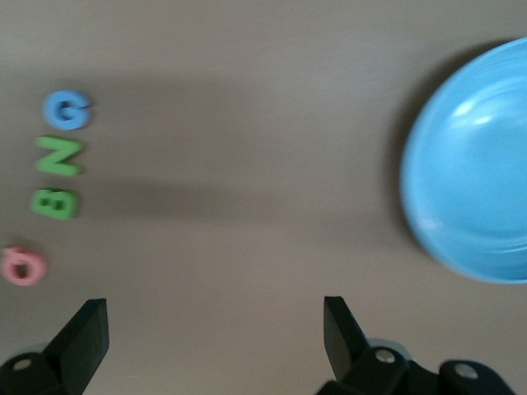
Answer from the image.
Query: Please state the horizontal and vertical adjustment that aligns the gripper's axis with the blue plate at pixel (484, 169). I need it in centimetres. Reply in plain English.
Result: In the gripper frame, pointing the fingers straight at the blue plate at pixel (484, 169) calls for a shift of 21.5 cm right and 4.4 cm up.
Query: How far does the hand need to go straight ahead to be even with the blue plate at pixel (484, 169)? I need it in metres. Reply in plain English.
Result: The approach depth from the fingertips to the blue plate at pixel (484, 169) is about 0.140 m.
